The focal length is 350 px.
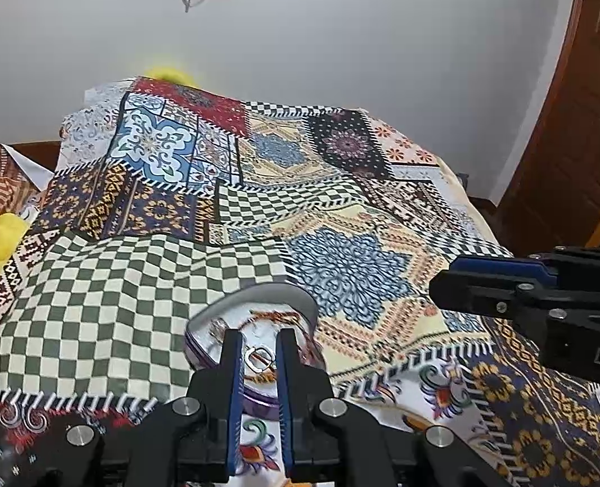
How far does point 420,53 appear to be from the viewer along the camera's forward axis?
4.535ft

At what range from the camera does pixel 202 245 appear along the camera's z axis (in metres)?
0.356

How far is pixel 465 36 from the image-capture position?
1.356m

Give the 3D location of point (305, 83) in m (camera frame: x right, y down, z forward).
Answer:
(0.034, -0.680, 1.362)

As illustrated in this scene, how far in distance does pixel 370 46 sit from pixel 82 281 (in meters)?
1.481

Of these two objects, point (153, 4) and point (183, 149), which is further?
point (153, 4)

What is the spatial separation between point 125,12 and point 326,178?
42.70 inches

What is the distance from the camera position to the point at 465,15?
4.203ft

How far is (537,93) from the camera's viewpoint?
64.93 inches

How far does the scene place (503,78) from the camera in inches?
61.28

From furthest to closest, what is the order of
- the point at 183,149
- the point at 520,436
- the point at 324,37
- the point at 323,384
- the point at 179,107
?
the point at 324,37 → the point at 179,107 → the point at 183,149 → the point at 520,436 → the point at 323,384

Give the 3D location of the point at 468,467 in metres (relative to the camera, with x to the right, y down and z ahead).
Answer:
(0.038, 0.047, 0.057)

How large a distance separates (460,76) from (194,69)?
50.89 inches

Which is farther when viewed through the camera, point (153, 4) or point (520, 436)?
point (153, 4)

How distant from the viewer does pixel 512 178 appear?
193.6cm

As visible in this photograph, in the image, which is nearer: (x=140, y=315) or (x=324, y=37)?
(x=140, y=315)

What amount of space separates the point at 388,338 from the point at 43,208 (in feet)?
1.479

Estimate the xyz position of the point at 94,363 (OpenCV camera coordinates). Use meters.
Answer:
(-0.142, 0.084, 0.201)

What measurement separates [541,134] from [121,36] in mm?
2268

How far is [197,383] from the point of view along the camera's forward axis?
0.089m

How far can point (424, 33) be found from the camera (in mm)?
1316

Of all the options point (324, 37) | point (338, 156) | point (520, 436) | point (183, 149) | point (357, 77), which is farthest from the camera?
point (357, 77)

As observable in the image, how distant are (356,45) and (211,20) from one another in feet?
2.004
